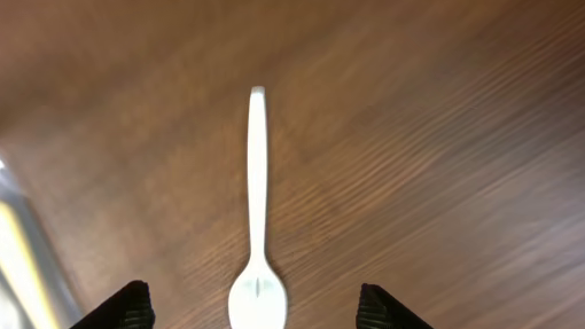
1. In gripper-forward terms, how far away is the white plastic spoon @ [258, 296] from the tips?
108 mm forward.
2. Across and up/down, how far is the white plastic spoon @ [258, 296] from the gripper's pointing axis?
3 mm right, 104 mm down.
